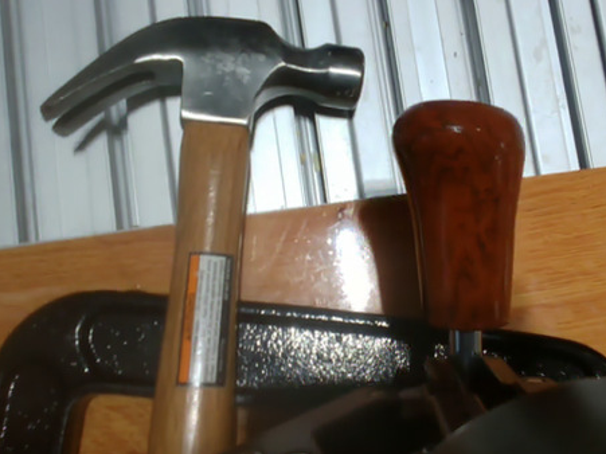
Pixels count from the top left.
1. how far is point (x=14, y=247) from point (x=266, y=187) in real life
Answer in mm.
about 120 millimetres
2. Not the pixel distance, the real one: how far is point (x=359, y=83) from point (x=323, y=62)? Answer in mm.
about 19 millimetres
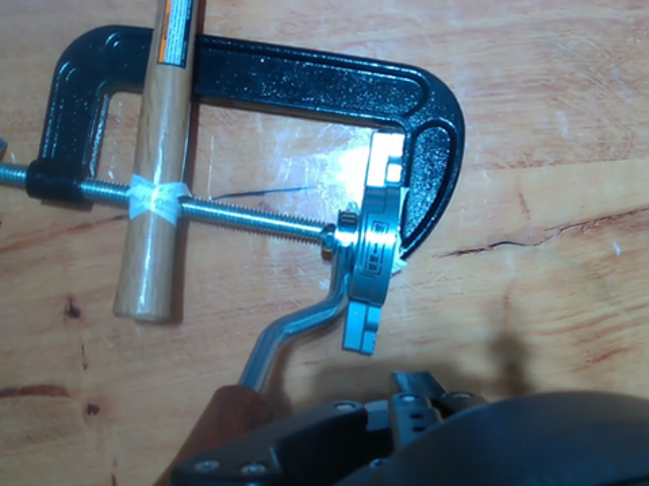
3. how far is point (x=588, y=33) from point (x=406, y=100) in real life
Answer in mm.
about 138 millimetres
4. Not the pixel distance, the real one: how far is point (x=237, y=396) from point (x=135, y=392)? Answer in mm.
about 231 millimetres
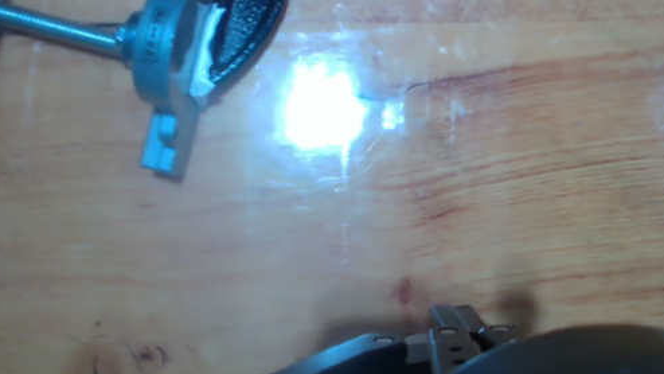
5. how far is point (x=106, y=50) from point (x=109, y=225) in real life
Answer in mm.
about 119 millimetres
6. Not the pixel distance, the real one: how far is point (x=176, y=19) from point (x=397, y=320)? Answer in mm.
about 244 millimetres
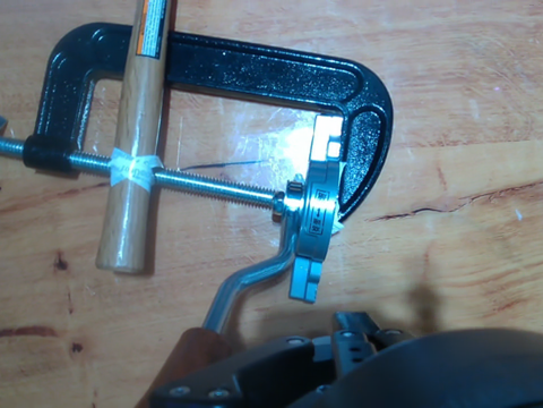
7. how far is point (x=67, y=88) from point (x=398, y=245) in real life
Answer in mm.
about 310 millimetres
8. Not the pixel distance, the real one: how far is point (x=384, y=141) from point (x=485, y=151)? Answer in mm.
about 88 millimetres
